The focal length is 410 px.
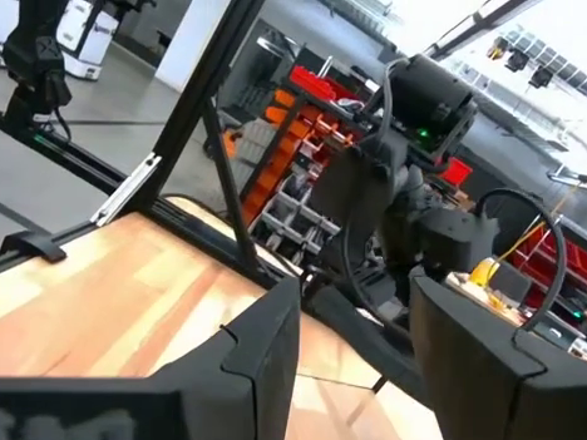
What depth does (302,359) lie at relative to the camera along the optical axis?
598 millimetres

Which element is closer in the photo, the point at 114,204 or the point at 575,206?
the point at 114,204

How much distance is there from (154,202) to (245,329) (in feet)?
2.26

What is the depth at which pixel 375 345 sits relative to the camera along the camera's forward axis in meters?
0.35

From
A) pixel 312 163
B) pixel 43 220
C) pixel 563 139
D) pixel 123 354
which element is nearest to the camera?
pixel 123 354

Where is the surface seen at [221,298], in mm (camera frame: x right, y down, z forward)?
(-109, 120, 620)

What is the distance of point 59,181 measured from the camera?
2390 millimetres

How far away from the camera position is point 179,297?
22.08 inches

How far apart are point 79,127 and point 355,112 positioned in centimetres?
211.9

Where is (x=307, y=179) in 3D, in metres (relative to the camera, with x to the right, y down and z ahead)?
(0.085, -0.227, 2.302)

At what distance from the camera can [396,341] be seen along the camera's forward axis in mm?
352

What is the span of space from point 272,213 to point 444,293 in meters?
2.28

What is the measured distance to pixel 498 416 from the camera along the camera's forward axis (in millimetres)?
61

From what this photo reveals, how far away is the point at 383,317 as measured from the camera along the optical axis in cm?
34.5

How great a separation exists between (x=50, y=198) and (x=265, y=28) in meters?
3.47

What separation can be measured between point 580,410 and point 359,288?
0.983 feet

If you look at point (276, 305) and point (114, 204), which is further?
point (114, 204)

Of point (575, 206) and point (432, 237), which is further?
point (575, 206)

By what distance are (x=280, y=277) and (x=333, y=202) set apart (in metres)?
0.46

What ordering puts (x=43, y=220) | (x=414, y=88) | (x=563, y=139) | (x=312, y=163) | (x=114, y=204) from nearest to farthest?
(x=414, y=88)
(x=114, y=204)
(x=43, y=220)
(x=312, y=163)
(x=563, y=139)

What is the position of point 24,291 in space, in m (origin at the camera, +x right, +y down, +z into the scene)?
(-0.274, 0.073, 0.423)

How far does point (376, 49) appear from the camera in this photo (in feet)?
15.20

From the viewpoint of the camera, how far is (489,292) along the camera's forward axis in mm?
2484
